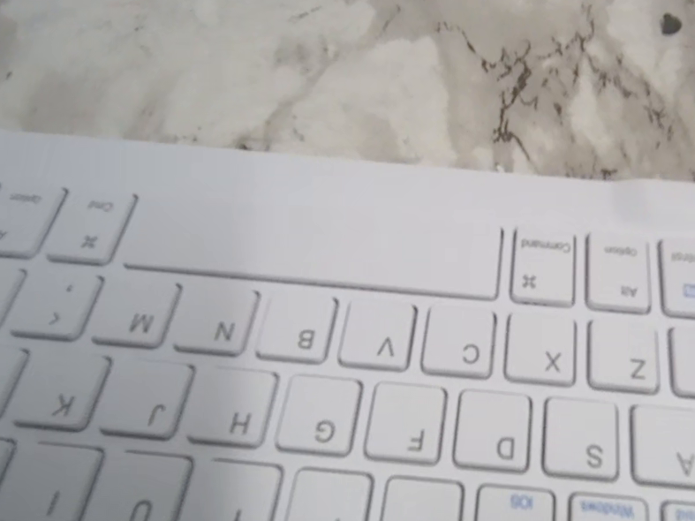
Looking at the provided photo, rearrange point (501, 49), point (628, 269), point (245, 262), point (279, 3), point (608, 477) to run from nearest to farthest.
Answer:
point (608, 477) → point (628, 269) → point (245, 262) → point (501, 49) → point (279, 3)

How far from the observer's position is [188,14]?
18.8 cm

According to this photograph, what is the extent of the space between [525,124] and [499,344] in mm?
60

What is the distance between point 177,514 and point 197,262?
5.0cm

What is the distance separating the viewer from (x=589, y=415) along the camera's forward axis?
0.11 metres

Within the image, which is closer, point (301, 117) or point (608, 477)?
point (608, 477)

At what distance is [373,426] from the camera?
0.376 ft

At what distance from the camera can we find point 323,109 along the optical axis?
16.3cm

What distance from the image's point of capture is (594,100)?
14.8 cm

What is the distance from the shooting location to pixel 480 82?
0.16 metres

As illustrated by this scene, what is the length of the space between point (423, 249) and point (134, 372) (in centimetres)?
6.2

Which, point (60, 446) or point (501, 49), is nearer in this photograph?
point (60, 446)

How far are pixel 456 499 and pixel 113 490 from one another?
6.2 centimetres

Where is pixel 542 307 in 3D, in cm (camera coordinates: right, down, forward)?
(4.1, 0.9, 11.9)

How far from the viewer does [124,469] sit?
0.12 m

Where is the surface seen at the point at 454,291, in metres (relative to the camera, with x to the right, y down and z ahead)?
(0.024, 0.006, 0.126)

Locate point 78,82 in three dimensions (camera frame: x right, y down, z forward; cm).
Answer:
(-6.7, -4.3, 18.2)

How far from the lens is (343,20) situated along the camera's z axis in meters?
0.18

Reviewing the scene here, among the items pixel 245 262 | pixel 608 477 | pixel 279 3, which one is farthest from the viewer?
pixel 279 3

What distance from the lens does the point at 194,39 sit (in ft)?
0.60

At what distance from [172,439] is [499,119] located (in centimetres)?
10.1

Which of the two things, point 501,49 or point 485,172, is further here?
point 501,49

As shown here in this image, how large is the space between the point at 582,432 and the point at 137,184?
0.12 m
